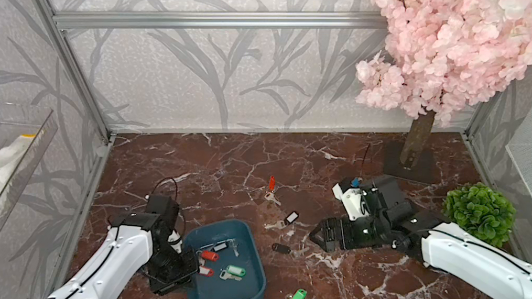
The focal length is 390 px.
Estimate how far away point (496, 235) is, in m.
0.874
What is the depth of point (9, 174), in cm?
65.5
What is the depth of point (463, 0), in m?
0.620
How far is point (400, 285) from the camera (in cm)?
91.9
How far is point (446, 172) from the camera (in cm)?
113.5
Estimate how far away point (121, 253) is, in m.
0.550
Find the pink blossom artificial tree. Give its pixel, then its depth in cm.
(463, 15), 62.9 cm
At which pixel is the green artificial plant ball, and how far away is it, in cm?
(480, 209), 87.7 cm
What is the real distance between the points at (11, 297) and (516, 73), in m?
1.131
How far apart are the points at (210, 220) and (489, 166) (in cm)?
86.7
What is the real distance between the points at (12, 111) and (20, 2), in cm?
24.6
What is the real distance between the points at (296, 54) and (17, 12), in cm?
66.9
